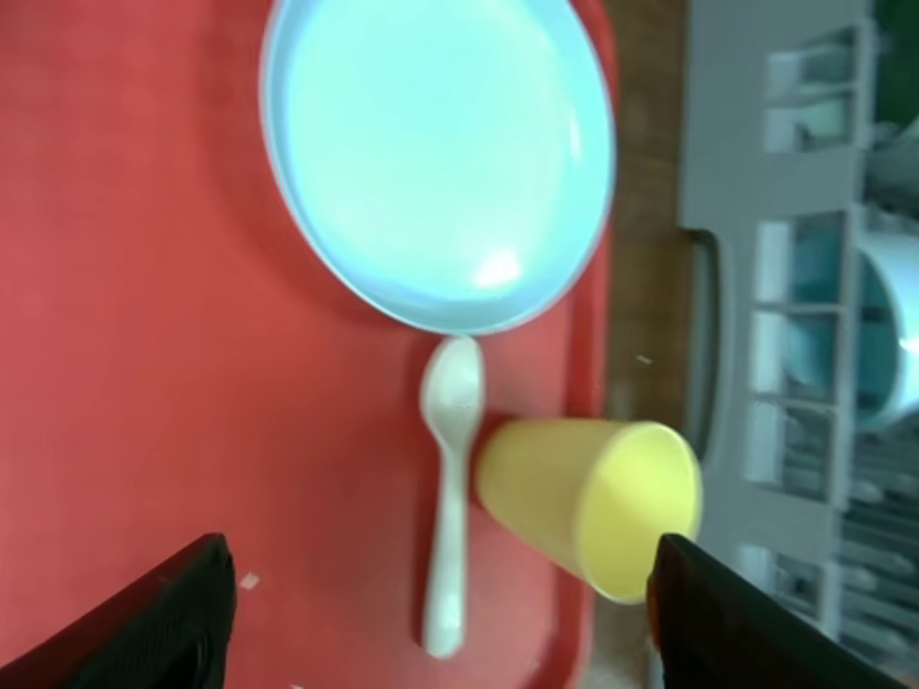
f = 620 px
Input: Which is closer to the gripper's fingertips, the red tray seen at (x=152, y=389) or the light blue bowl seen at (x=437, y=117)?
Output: the red tray
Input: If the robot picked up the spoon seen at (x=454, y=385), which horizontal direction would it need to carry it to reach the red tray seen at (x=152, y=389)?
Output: left
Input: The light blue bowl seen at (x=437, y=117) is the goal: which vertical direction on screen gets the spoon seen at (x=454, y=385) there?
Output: up
